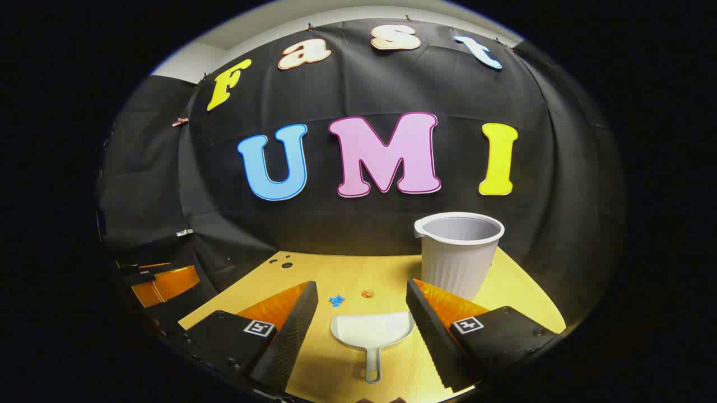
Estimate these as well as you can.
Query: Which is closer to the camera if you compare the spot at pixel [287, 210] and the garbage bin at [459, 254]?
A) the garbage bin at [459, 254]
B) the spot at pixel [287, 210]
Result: A
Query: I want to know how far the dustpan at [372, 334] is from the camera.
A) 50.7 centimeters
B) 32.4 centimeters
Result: B
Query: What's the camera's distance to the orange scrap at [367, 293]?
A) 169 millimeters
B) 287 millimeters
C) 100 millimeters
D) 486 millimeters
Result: D
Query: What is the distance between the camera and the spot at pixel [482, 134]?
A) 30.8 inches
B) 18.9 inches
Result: B
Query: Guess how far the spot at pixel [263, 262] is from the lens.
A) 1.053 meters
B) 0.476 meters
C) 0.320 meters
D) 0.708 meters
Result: D
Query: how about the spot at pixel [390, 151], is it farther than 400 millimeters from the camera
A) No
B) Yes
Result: B
